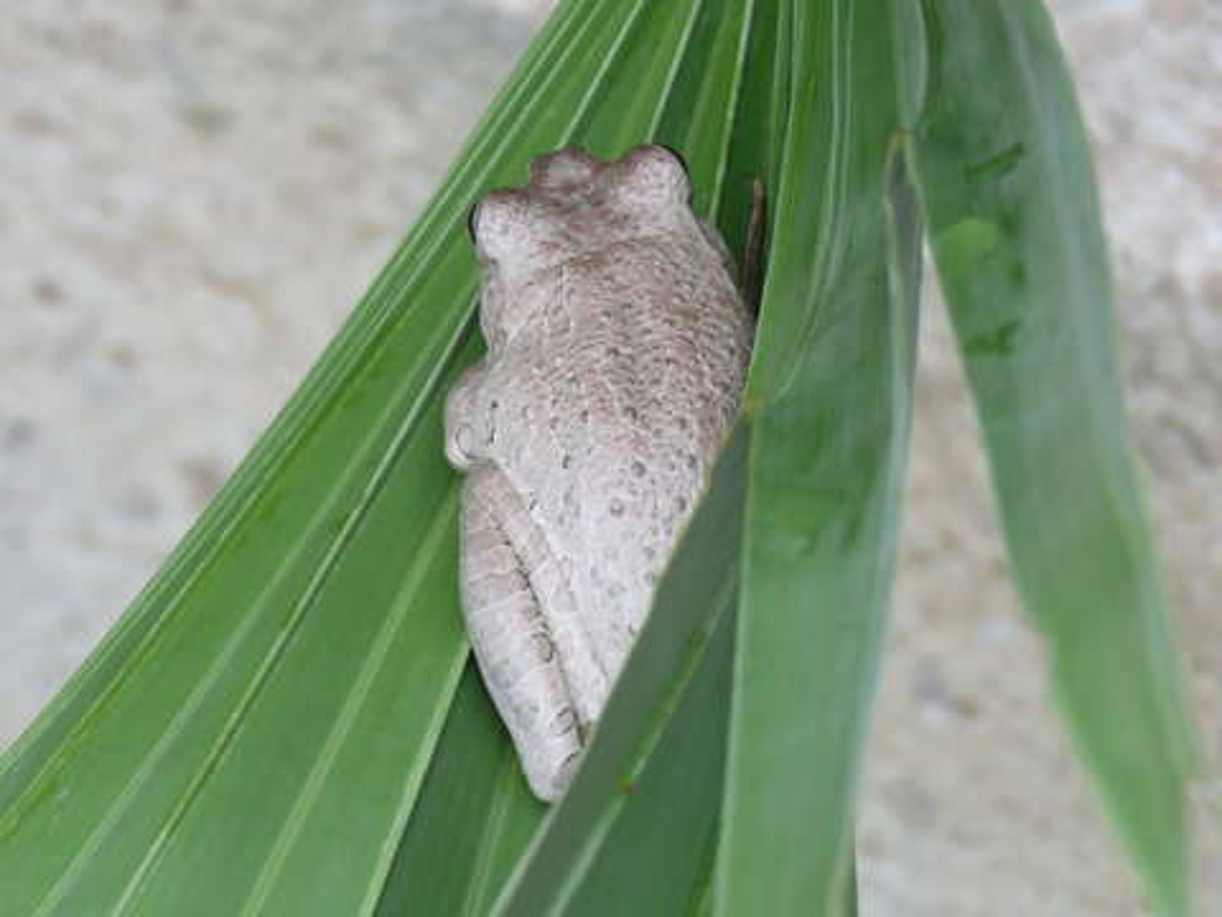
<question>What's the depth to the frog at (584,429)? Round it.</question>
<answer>around 0.22m</answer>
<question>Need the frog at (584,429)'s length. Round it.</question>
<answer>around 0.06m</answer>
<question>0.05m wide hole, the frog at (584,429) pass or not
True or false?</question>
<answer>true</answer>
